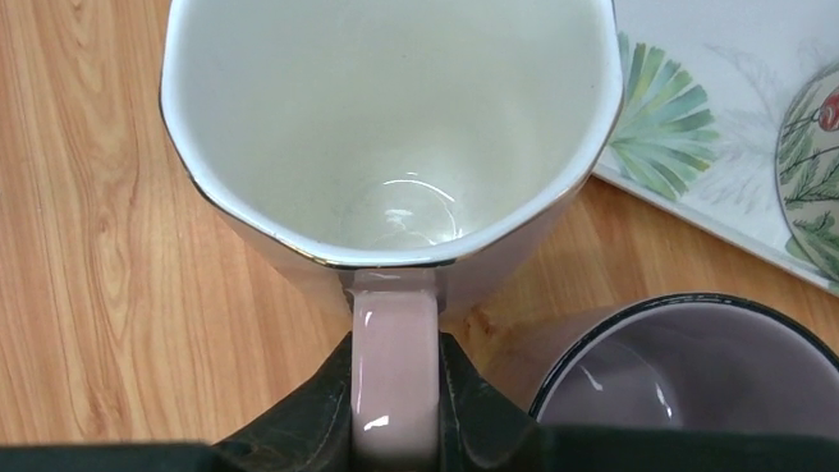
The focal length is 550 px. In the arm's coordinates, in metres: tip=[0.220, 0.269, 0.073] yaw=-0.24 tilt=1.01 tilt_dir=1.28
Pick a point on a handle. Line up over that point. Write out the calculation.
Handle: at (394, 329)
Spot straight below the gripper: (376, 347)
Offset right in the image ≈ 0.001 m
Offset up in the image ≈ 0.002 m
Image right, in the arm's axes = (cos(yaw), sin(yaw)) = (cos(-0.24), sin(-0.24)) = (0.971, -0.238)
Image up, in the arm's axes = (-sin(yaw), cos(yaw)) = (0.238, 0.971)
Move = offset right × image right + offset up × image up = 0.001 × (0.971, -0.238) + 0.002 × (0.238, 0.971) = (0.001, 0.002) m
New position = tip + move = (0.220, 0.269) + (0.001, 0.002) = (0.221, 0.271) m
Distance to move = √(0.001² + 0.002²) = 0.002 m
Lined up already (within 0.02 m)? 0.002 < 0.02, so yes
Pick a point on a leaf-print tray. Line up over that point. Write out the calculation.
Leaf-print tray: at (729, 37)
Spot straight below the gripper: (376, 347)
Offset right in the image ≈ 0.144 m
Offset up in the image ≈ 0.124 m
Image right, in the arm's axes = (cos(yaw), sin(yaw)) = (cos(-0.24), sin(-0.24)) = (0.971, -0.238)
Image up, in the arm's axes = (-sin(yaw), cos(yaw)) = (0.238, 0.971)
Move = offset right × image right + offset up × image up = 0.144 × (0.971, -0.238) + 0.124 × (0.238, 0.971) = (0.169, 0.086) m
New position = tip + move = (0.220, 0.269) + (0.169, 0.086) = (0.389, 0.355) m
Distance to move = √(0.169² + 0.086²) = 0.190 m
Lined up already (within 0.02 m)? 0.190 ≥ 0.02, so no
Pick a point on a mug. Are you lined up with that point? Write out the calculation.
Mug: at (688, 361)
Spot straight below the gripper: (376, 347)
Offset right in the image ≈ 0.108 m
Offset up in the image ≈ -0.004 m
Image right, in the arm's axes = (cos(yaw), sin(yaw)) = (cos(-0.24), sin(-0.24)) = (0.971, -0.238)
Image up, in the arm's axes = (-sin(yaw), cos(yaw)) = (0.238, 0.971)
Move = offset right × image right + offset up × image up = 0.108 × (0.971, -0.238) + (-0.004) × (0.238, 0.971) = (0.104, -0.030) m
New position = tip + move = (0.220, 0.269) + (0.104, -0.030) = (0.324, 0.239) m
Distance to move = √(0.104² + (-0.030)²) = 0.108 m
Lined up (within 0.02 m)? 0.108 ≥ 0.02, so no
